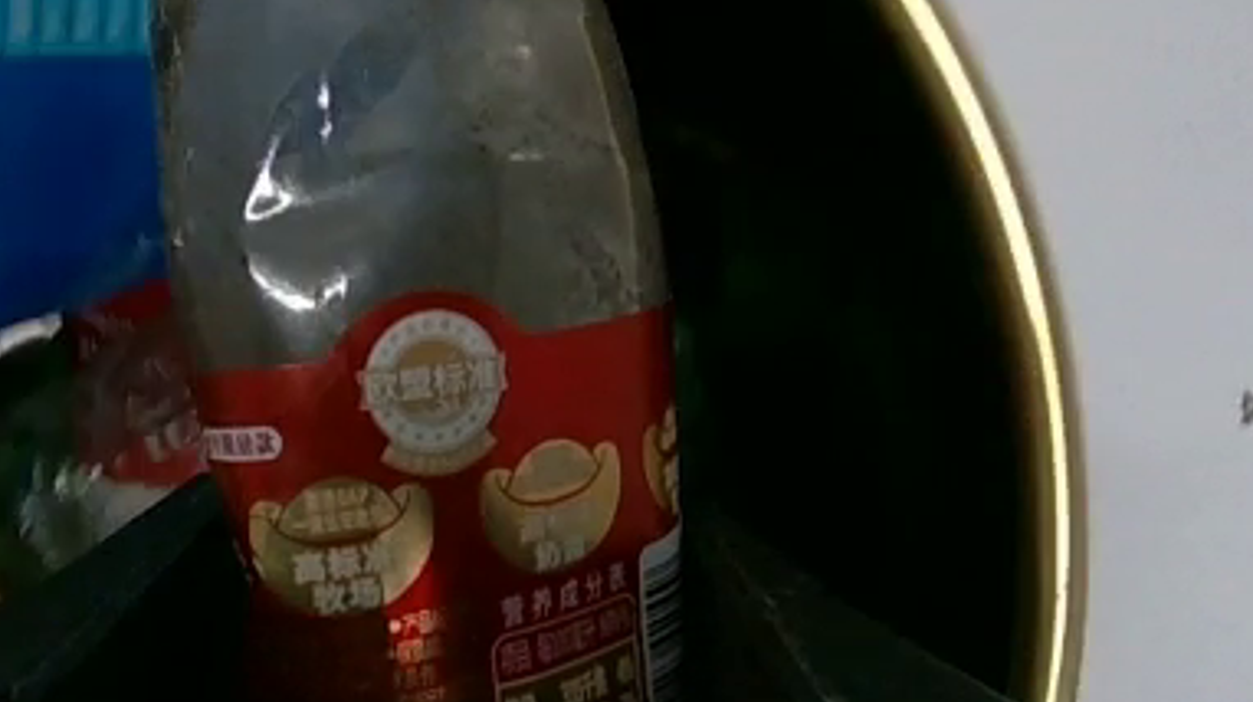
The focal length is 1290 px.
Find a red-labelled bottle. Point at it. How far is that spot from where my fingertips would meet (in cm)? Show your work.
Where the fingertips would meet: pixel (459, 514), depth ≈ 14.9 cm
Red-labelled bottle: pixel (418, 227), depth ≈ 9.7 cm
Ahead = object depth - fingertip depth = 9.7 - 14.9 = -5.2 cm
Right of the fingertips ≈ -0.1 cm
Down from the fingertips ≈ -2.7 cm
Total distance = √(ahead² + right² + down²) = √((-5.2)² + (-0.1)² + (-2.7)²) = 5.9 cm
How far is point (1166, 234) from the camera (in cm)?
42.3
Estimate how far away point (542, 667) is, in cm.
10.1
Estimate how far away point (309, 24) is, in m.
0.101
